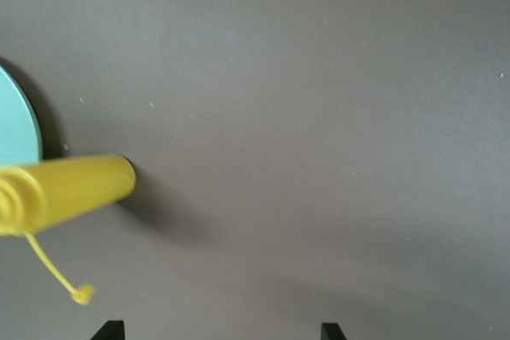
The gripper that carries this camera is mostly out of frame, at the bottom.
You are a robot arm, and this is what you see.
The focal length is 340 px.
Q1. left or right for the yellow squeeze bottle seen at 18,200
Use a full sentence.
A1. The lateral correction needed for the yellow squeeze bottle seen at 18,200 is to the left.

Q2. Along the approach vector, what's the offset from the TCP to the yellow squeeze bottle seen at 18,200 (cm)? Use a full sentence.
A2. The gripper's remaining advance to be level with the yellow squeeze bottle seen at 18,200 is 5.0 centimeters.

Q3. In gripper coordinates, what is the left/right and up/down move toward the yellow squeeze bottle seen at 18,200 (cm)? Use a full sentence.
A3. To line the gripper up with the yellow squeeze bottle seen at 18,200 in its own frame, it should move 13.2 centimeters left and 5.9 centimeters up.

